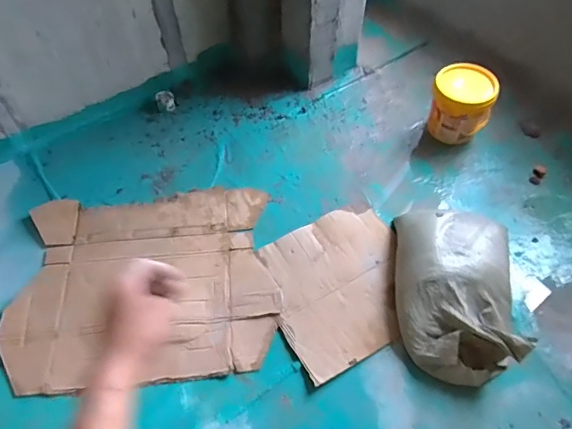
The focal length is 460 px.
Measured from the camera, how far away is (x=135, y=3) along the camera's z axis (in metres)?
1.74

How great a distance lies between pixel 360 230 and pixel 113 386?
1.34 metres

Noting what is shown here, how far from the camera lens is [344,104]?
2005mm

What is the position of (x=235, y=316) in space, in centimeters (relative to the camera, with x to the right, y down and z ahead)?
(-16.3, 32.7, 147.7)

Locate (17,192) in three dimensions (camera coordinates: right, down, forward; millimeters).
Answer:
(-1055, -88, 1796)

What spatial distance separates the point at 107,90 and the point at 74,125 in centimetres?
19.6

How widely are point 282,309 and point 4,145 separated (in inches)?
50.51

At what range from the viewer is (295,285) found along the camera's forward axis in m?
1.54

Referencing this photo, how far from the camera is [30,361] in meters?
1.36

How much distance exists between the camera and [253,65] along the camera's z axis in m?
2.00

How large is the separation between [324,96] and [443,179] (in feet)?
2.12

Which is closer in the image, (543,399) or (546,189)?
(543,399)

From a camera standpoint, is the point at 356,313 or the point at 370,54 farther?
the point at 370,54

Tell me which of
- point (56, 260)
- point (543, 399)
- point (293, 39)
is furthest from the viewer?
point (293, 39)

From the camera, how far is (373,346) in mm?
1396

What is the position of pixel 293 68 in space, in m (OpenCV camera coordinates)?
(0.034, -0.629, 1.978)

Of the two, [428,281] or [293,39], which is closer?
[428,281]

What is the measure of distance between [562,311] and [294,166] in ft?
3.47

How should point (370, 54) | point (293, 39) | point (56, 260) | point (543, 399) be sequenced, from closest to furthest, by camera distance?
point (543, 399) → point (56, 260) → point (293, 39) → point (370, 54)

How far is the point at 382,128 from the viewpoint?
192.8 centimetres

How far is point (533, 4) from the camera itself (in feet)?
6.24

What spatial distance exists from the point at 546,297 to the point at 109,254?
146.7 centimetres

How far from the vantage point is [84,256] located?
1.60 metres
